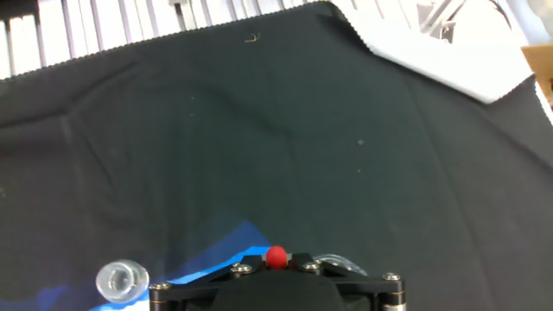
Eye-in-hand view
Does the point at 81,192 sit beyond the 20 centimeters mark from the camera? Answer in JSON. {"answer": true}
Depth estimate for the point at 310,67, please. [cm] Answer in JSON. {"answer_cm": 60.0}
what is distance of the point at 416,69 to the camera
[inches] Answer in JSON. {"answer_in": 24.2}
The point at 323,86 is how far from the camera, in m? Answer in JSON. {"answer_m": 0.594}
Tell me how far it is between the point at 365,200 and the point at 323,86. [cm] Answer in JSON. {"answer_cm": 18.3}
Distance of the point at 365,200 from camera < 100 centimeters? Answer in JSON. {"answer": true}
